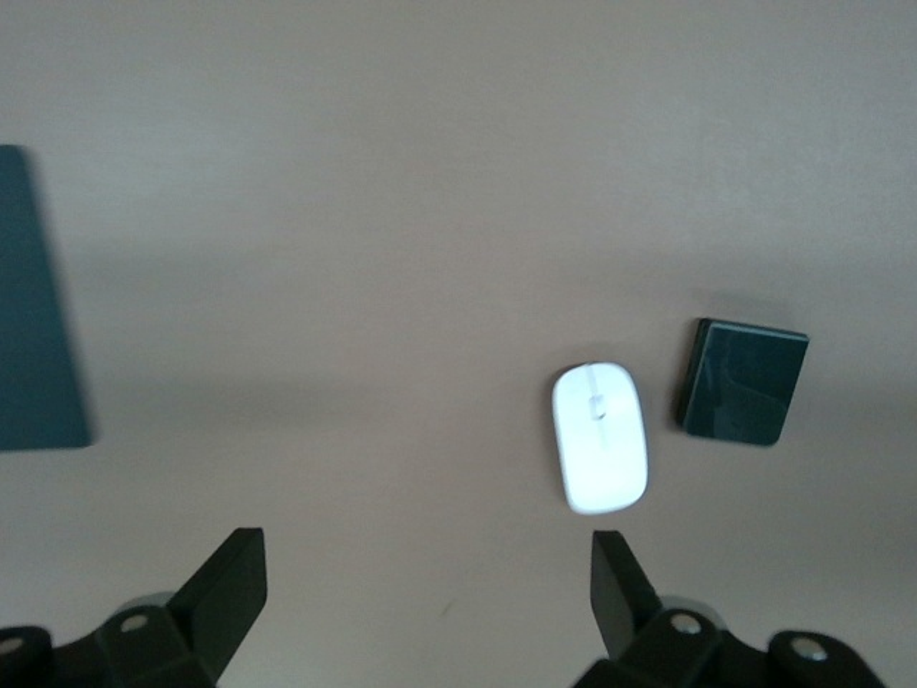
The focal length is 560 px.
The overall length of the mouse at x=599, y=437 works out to 10.9 centimeters.
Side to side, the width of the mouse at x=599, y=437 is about 6.1 centimeters.
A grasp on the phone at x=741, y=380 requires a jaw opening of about 7.8 centimeters.
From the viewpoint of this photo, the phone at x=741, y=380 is 38.1 centimeters away.
